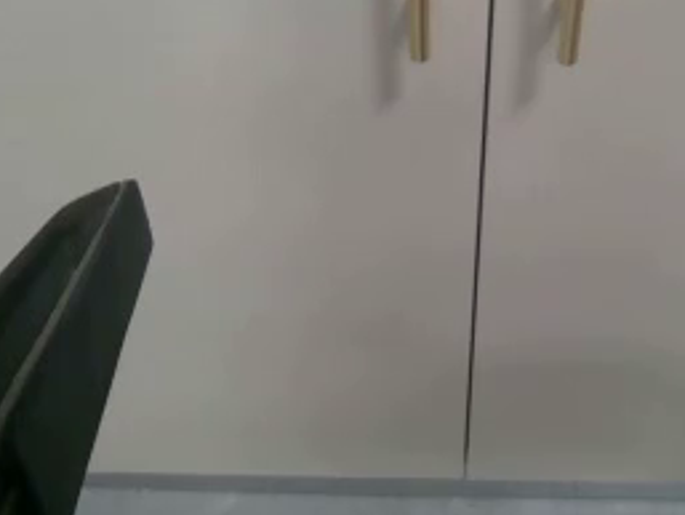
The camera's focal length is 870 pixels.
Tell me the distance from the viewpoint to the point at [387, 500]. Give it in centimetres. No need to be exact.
85 centimetres.
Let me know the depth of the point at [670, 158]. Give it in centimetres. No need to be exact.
50 centimetres.
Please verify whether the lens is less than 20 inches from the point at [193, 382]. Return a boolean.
False
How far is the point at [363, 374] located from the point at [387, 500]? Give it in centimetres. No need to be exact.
24 centimetres.
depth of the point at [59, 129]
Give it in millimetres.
508 millimetres.
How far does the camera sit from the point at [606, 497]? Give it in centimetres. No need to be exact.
83 centimetres.
